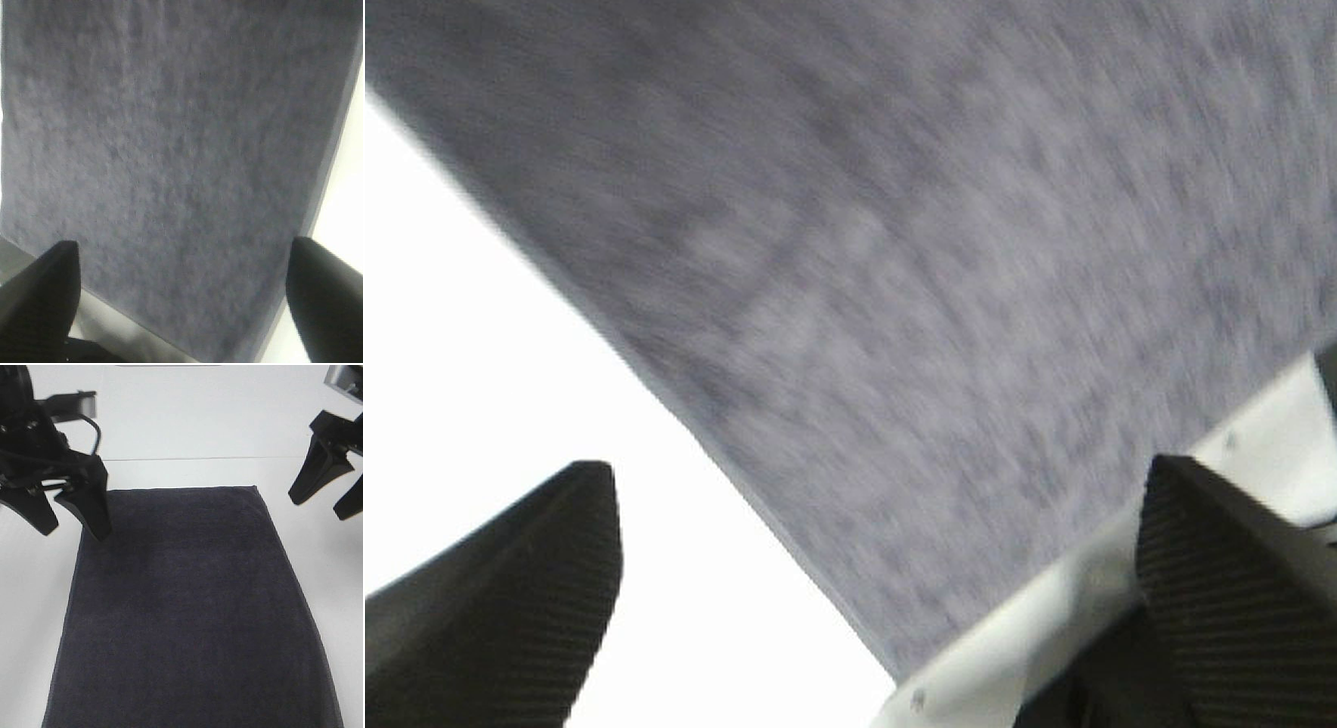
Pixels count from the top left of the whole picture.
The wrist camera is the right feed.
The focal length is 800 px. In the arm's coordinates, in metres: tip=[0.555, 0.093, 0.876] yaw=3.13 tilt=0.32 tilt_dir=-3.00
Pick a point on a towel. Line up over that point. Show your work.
Towel: at (966, 274)
Going straight down, the gripper lands at: (731, 267)
Offset right in the image ≈ 0.082 m
Offset up in the image ≈ -0.009 m
Image right, in the arm's axes = (cos(yaw), sin(yaw)) = (cos(3.13), sin(3.13)) = (-1.000, 0.012)
Image up, in the arm's axes = (-sin(yaw), cos(yaw)) = (-0.012, -1.000)
Move = offset right * image right + offset up * image up = 0.082 * (-1.000, 0.012) + (-0.009) * (-0.012, -1.000) = (-0.082, 0.010) m
New position = tip + move = (0.555, 0.093) + (-0.082, 0.010) = (0.473, 0.103) m
Distance to move = sqrt((-0.082)^2 + 0.010^2) = 0.083 m
Lined up already (within 0.02 m)? 0.083 >= 0.02, so no
